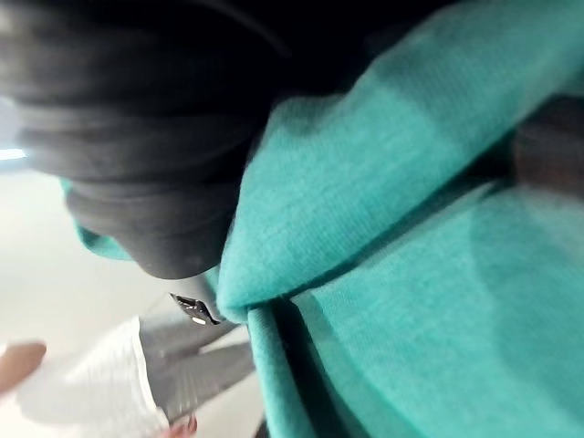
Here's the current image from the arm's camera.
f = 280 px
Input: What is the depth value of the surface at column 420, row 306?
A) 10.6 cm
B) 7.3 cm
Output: B)
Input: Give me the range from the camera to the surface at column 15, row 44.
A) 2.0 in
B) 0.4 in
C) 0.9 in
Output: A)
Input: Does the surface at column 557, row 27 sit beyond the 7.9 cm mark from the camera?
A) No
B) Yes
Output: A)
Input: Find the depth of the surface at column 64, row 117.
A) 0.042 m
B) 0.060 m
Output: B)
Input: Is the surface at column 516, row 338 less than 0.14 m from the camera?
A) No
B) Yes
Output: B)
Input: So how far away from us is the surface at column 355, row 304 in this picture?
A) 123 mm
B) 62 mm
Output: B)
